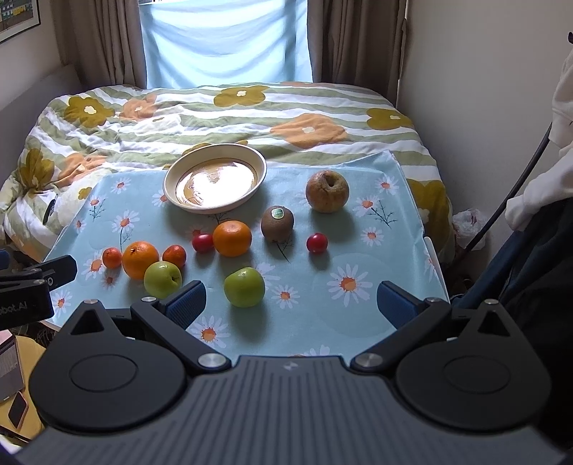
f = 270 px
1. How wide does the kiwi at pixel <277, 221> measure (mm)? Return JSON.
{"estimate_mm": 49}
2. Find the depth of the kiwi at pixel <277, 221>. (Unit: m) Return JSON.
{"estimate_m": 0.397}
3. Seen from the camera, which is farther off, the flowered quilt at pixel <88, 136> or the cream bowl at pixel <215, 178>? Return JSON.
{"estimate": "flowered quilt"}
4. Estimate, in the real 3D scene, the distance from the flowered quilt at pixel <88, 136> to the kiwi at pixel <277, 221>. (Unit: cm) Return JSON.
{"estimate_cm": 120.3}
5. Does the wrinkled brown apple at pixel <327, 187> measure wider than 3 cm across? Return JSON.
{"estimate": true}
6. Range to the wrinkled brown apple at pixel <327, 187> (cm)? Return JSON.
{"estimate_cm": 41.5}
